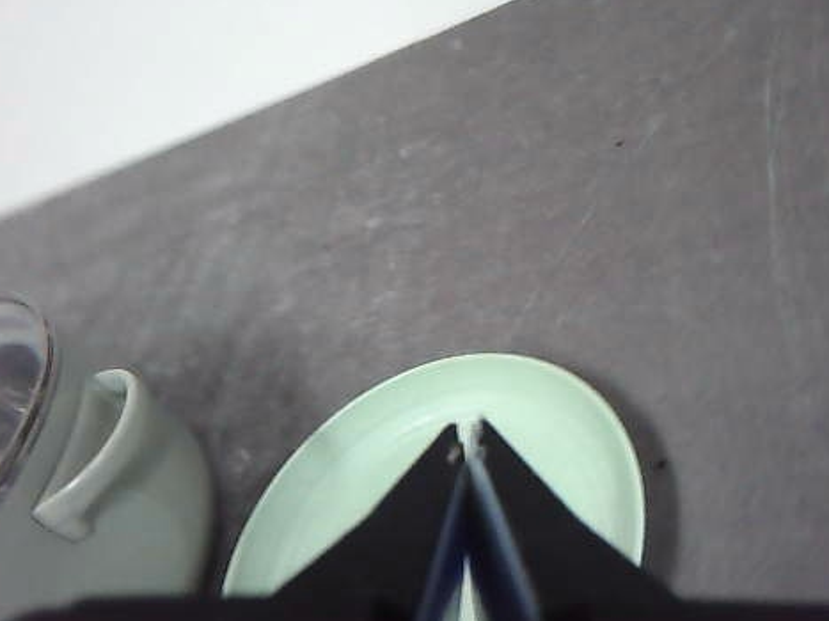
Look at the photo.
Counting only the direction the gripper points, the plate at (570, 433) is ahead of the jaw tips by 8.0 in.
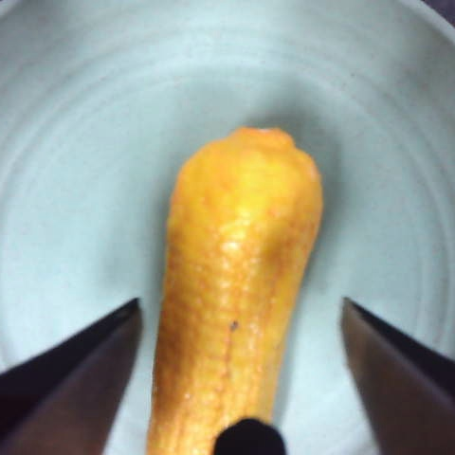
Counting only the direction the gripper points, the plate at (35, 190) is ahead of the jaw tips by 0.9 in.
